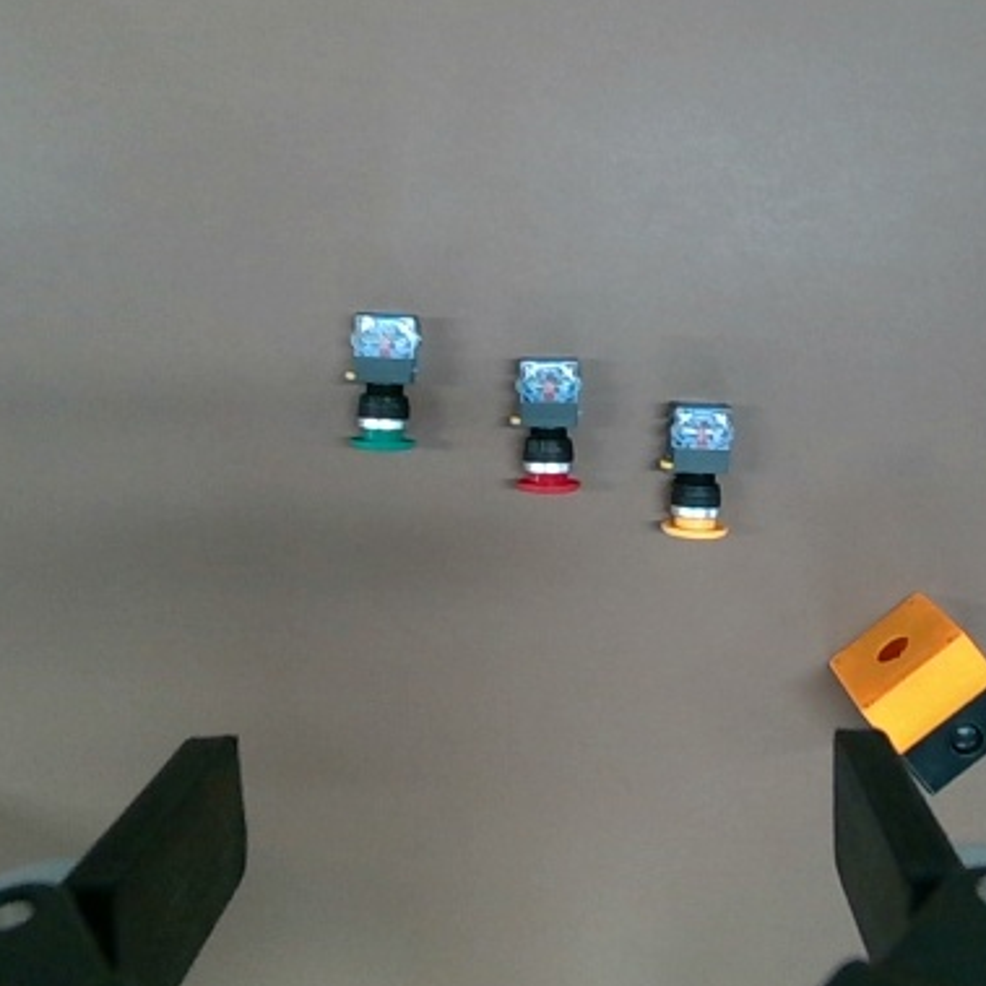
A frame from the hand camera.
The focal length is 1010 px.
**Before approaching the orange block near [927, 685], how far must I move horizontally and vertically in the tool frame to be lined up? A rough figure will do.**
19 cm to the right / 15 cm down.

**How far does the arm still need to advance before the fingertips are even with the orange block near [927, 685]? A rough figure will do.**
36 cm.

